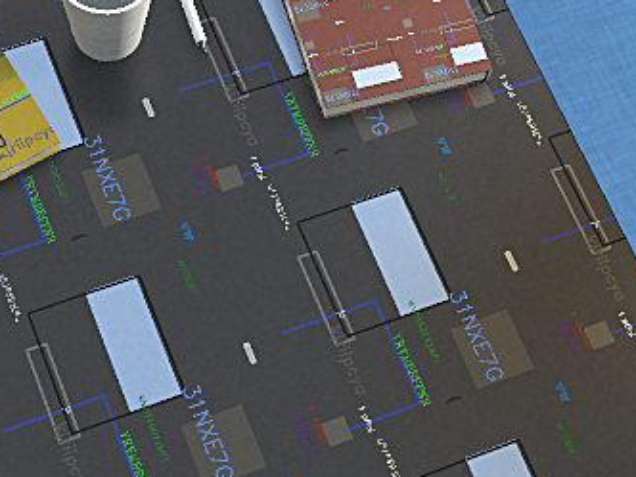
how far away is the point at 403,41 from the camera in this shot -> 1118mm.
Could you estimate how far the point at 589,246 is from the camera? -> 1088mm.
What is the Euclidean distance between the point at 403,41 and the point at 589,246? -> 205mm.
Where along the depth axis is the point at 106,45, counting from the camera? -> 1074mm.
